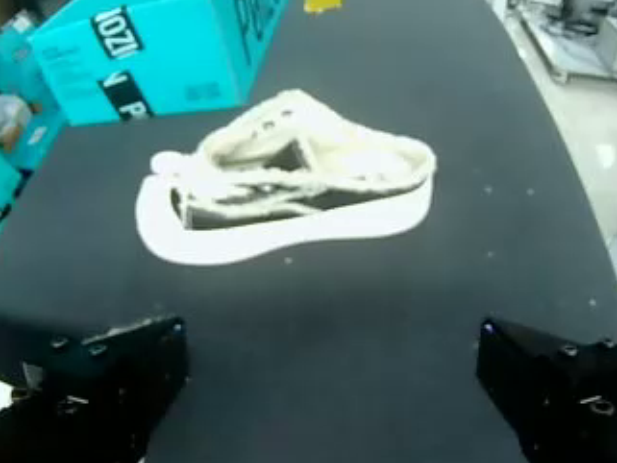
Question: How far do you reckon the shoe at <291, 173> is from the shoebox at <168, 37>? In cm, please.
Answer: It's about 25.9 centimeters.

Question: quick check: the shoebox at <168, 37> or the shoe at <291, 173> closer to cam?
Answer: The shoe.

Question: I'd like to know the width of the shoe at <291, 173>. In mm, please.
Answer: 121 millimeters or so.

